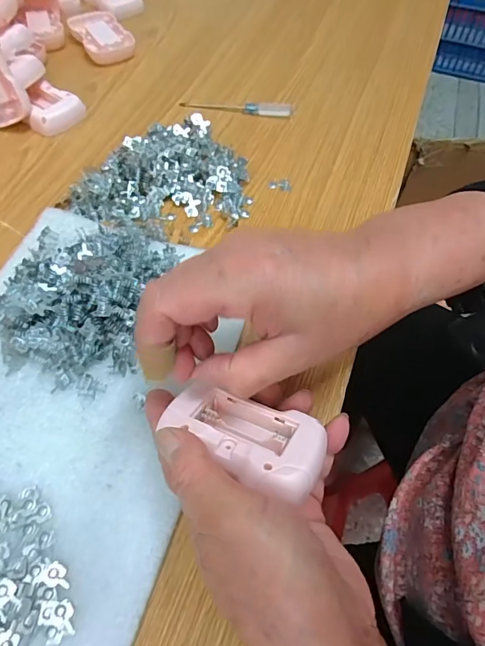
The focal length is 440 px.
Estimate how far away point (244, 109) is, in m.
0.458
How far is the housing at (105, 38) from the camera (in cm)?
50.5
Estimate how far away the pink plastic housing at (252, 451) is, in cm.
23.4
